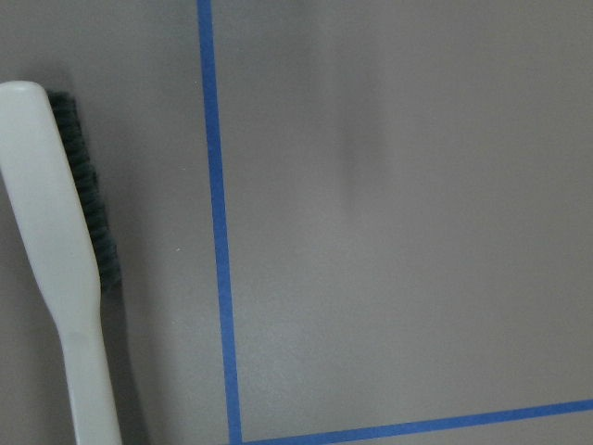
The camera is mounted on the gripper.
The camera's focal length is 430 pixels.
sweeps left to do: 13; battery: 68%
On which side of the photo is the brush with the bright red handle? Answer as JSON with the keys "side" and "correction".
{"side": "left", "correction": "The brush's handle is white, not bright red."}
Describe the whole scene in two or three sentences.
A white-handled brush with dark bristles lies along the left side of a plain grey surface. Two blue lines cross the surface, one running down the photo and the other along the bottom, and they meet near the bottom. The area to the right of the brush is otherwise empty.
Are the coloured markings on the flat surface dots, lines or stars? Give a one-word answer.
Lines
What distance separates the brush @ [56, 268] from the camera? Report lengths in m. Use a full sentence.
Measured from the camera, the brush @ [56, 268] is 0.27 m away.
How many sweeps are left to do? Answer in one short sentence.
There are 13 sweeps left to do.
